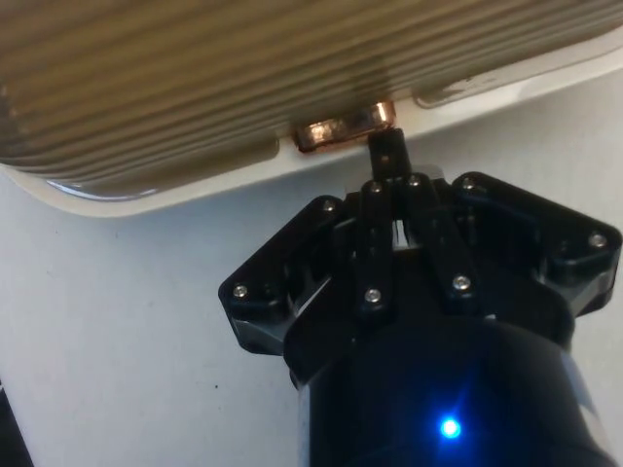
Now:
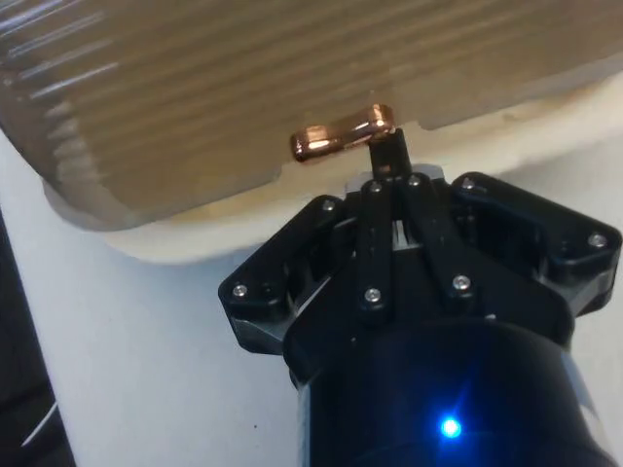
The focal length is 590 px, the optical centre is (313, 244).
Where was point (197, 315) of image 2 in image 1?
[146, 267]
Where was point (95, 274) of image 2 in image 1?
[28, 223]
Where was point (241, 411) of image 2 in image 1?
[200, 371]
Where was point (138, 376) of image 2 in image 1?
[83, 335]
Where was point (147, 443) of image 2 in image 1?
[97, 408]
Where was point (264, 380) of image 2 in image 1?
[224, 337]
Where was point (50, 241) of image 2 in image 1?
out of view
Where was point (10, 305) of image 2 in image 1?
out of view
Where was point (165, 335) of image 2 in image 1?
[112, 289]
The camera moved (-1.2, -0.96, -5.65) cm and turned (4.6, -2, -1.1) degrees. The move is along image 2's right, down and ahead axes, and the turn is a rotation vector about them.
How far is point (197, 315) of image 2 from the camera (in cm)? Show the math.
Match in image 1: (146, 267)
Lens distortion: small
With the camera's turn undone = (146, 267) rotated by (-4.6, 2, 1.1) degrees = (166, 311)
Disparity in x = 166 - 197 = -31 px
Pixels from centre = 166 - 313 = -147 px
Depth = (focal length · move right - pixels from centre · move ahead) / disparity = (590 · (-1.2) - (-147) · (-5.65)) / (-31) = (-708 - 830.55) / (-31) = -1538.55 / (-31) = 49.6 cm
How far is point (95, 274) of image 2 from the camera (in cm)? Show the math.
Match in image 1: (28, 223)
Lens distortion: small
With the camera's turn undone = (28, 223) rotated by (-4.6, 2, 1.1) degrees = (53, 265)
Disparity in x = 53 - 95 = -42 px
Pixels from centre = 53 - 313 = -260 px
Depth = (focal length · move right - pixels from centre · move ahead) / disparity = (590 · (-1.2) - (-260) · (-5.65)) / (-42) = (-708 - 1469) / (-42) = -2177 / (-42) = 51.8 cm
